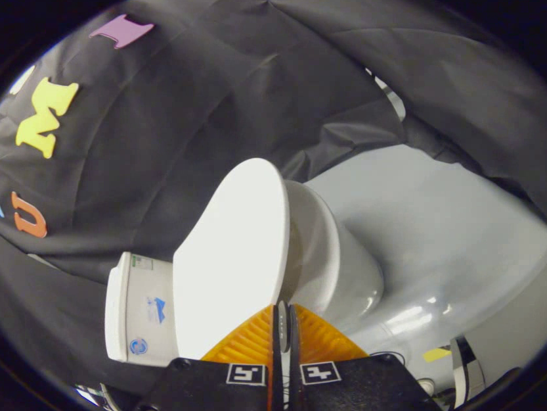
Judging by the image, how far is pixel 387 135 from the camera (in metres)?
0.687

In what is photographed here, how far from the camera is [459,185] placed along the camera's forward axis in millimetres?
428

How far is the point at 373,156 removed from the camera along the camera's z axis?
0.753 metres

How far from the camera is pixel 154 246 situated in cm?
113.6

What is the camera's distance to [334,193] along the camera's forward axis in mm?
818

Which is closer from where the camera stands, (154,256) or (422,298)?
(422,298)

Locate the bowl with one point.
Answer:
(339, 269)

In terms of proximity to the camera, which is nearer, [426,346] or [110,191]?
[426,346]

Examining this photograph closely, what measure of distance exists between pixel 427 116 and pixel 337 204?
496 millimetres

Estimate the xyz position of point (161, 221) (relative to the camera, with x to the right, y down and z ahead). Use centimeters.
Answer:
(-62.1, 8.8, 104.9)

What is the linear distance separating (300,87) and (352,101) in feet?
0.698

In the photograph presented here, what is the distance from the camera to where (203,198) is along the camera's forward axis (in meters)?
1.074

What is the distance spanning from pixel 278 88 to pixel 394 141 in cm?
51.3

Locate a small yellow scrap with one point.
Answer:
[437, 355]

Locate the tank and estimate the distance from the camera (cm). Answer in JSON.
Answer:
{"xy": [146, 312], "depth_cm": 39.2}

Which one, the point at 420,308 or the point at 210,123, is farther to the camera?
the point at 210,123

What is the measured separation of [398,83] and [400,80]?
0.066ft

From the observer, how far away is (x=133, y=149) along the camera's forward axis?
2.427 ft

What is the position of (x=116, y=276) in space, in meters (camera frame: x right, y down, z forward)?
(-0.465, 0.223, 0.454)

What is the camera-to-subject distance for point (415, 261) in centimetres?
44.7
